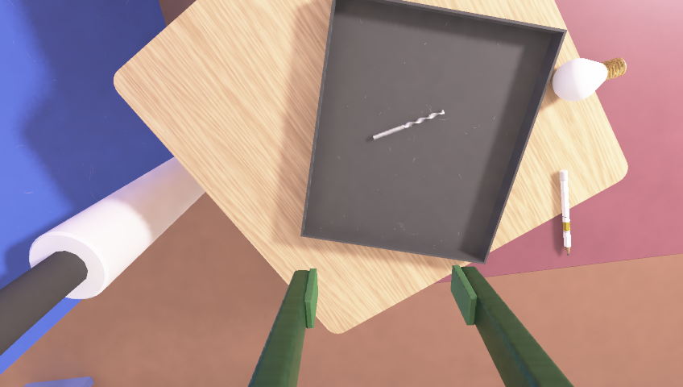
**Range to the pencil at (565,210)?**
It's 39.2 centimetres away.

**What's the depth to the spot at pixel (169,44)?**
Around 34.7 centimetres.

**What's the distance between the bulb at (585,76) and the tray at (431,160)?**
Roughly 14.9 centimetres.

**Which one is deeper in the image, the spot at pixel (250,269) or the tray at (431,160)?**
The more distant is the spot at pixel (250,269).

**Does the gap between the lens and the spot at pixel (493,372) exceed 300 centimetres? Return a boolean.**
False

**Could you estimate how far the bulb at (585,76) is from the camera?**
Roughly 31.5 centimetres from the viewpoint.

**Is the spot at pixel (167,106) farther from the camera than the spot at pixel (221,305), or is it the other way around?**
The spot at pixel (221,305), by depth.

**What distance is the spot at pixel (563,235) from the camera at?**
Around 41.1 centimetres.

